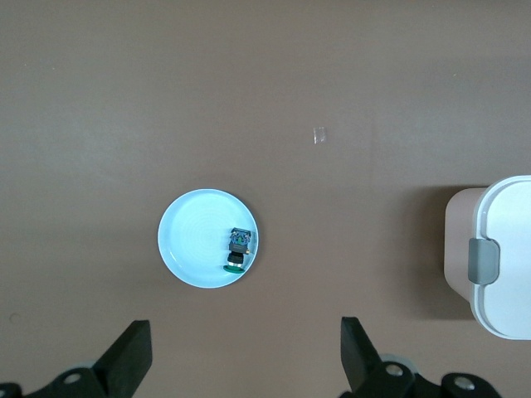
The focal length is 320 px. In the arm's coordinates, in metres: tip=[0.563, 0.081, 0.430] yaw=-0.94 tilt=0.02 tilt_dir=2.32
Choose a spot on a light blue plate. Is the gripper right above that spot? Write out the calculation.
Light blue plate: at (197, 223)
Spot straight below the gripper: (268, 215)
Gap right in the picture ≈ -0.131 m
Gap up in the picture ≈ -0.013 m
Picture right, in the arm's axes = (cos(yaw), sin(yaw)) = (cos(-0.94), sin(-0.94)) = (0.590, -0.808)
Picture up, in the arm's axes = (-sin(yaw), cos(yaw)) = (0.808, 0.590)
Move = gap right * picture right + gap up * picture up = -0.131 * (0.590, -0.808) + (-0.013) * (0.808, 0.590) = (-0.088, 0.098) m
New position = tip + move = (0.563, 0.081) + (-0.088, 0.098) = (0.475, 0.179) m
Length of the move = sqrt((-0.088)^2 + 0.098^2) = 0.132 m
Lined up (within 0.02 m)? 0.132 >= 0.02, so no
